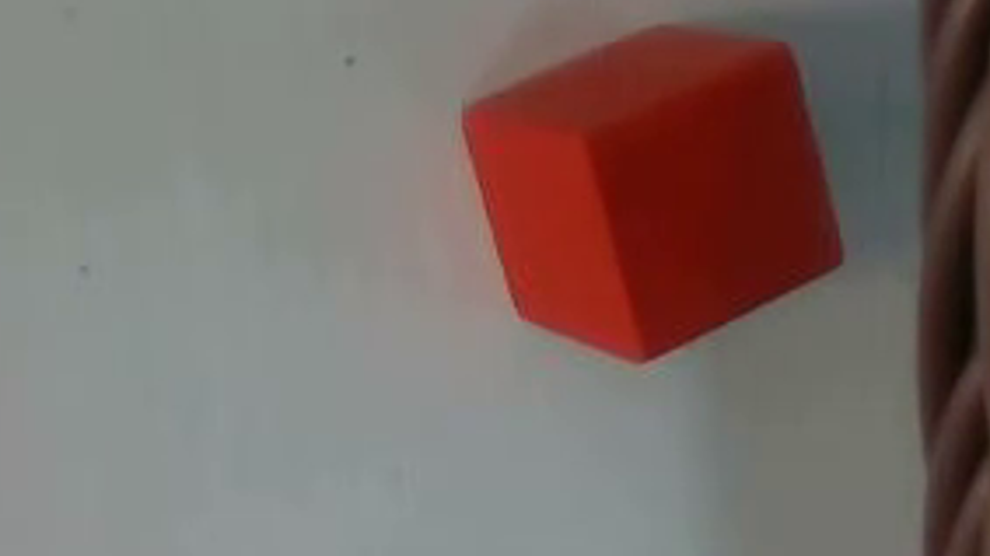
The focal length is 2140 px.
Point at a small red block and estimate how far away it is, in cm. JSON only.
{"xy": [645, 194], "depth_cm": 23.6}
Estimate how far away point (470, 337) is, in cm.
26.2
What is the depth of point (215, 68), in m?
0.243
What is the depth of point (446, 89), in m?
0.256
